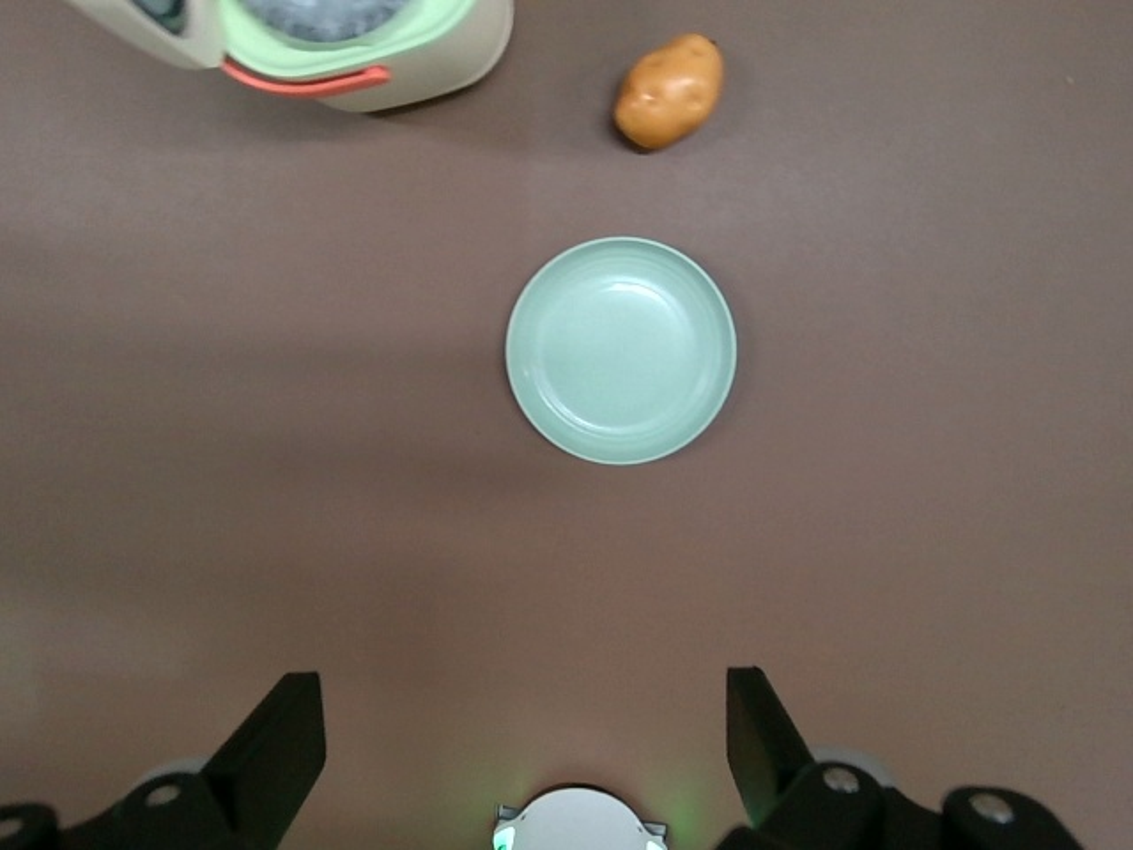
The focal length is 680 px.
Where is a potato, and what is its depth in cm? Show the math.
Position in the image: (670, 91)
Edges: (614, 125), (722, 62)
Span in pixels = √((722 - 614)² + (125 - 62)²) = 125 px
Actual span ≈ 9.3 cm
Distance = focal length · actual span / span in pixels = 680 · 9.3 / 125 = 50.6 cm
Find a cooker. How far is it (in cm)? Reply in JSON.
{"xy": [347, 52], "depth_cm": 43.2}
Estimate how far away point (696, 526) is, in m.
0.647
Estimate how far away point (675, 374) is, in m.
0.606
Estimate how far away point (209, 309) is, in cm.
62.8
